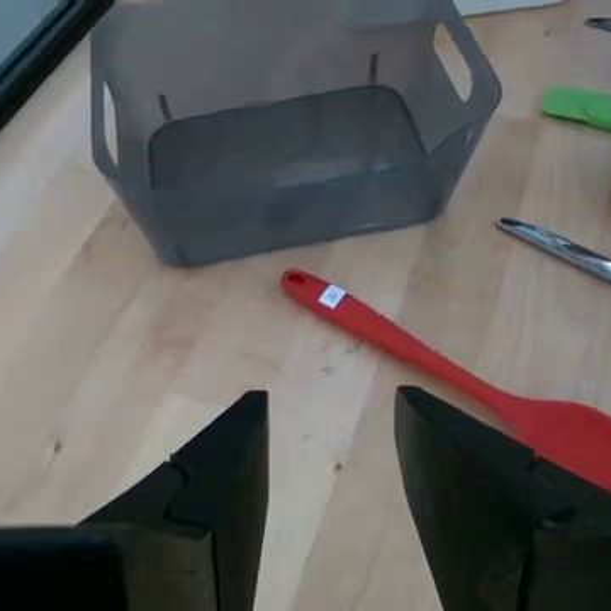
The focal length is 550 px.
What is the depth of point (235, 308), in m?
0.302
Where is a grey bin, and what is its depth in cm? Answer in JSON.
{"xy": [289, 153], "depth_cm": 35.2}
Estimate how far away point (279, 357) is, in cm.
28.5
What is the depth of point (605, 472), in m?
0.234
